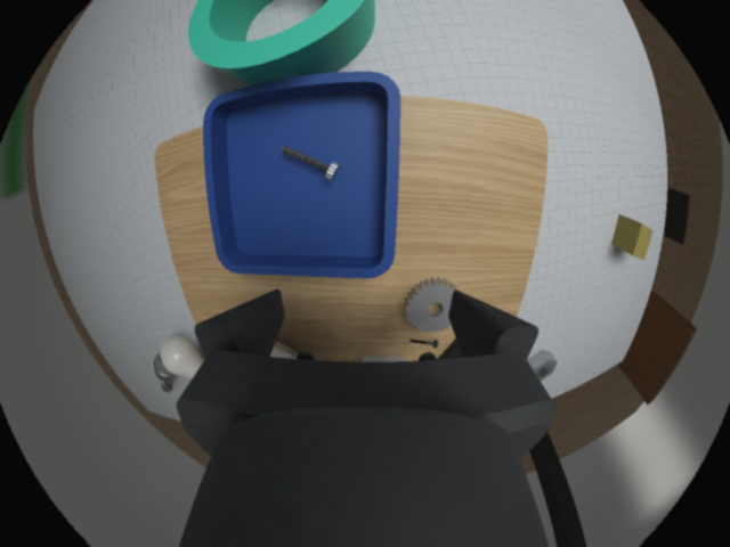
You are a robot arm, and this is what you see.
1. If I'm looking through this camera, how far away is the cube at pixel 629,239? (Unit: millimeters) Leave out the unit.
121
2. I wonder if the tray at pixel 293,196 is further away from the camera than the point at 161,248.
Nope.
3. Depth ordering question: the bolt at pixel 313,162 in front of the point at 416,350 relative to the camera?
Yep.
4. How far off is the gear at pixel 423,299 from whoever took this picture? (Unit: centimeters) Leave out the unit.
16.5
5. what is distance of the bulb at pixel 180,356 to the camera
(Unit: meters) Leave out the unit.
0.185
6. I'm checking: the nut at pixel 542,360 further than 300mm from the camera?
Nope.
